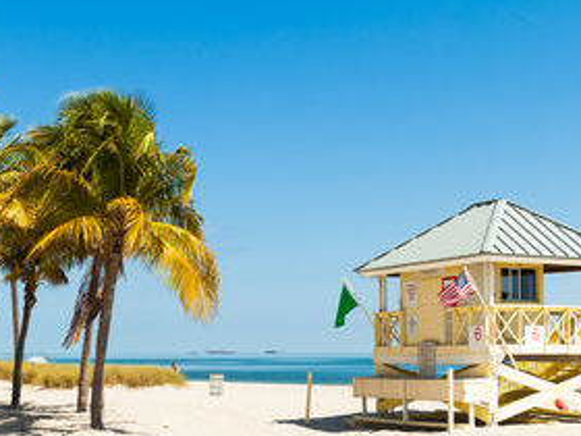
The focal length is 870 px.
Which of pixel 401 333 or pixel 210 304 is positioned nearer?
pixel 210 304

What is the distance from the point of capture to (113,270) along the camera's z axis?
18.1 m

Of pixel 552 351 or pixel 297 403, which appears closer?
pixel 552 351

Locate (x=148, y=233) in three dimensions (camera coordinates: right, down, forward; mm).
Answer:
(-2779, 310, 16929)

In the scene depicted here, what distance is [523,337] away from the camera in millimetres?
20462

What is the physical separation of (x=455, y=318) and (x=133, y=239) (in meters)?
8.72

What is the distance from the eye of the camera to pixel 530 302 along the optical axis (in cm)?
2196

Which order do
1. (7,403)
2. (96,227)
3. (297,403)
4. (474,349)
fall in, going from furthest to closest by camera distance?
(297,403), (7,403), (474,349), (96,227)

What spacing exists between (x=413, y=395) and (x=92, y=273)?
305 inches

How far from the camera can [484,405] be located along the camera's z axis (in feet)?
65.4

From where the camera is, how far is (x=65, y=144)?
1759 centimetres

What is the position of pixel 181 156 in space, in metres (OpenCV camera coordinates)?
(-2.30, -1.28, 18.33)

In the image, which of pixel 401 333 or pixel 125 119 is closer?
pixel 125 119

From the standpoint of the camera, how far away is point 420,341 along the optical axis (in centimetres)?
2222

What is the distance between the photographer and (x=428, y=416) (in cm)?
2232

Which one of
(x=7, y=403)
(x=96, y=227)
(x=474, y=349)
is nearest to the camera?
(x=96, y=227)

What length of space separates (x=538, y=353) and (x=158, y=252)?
9.33 m

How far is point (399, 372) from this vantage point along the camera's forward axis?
22.7 meters

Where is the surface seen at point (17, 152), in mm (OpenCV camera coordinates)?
(-5774, -1375, 18262)

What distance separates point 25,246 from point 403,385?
31.7 feet

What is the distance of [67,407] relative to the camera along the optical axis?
23.7 meters

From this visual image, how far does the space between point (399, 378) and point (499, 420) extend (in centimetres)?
242

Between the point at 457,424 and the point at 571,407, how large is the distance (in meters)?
3.72
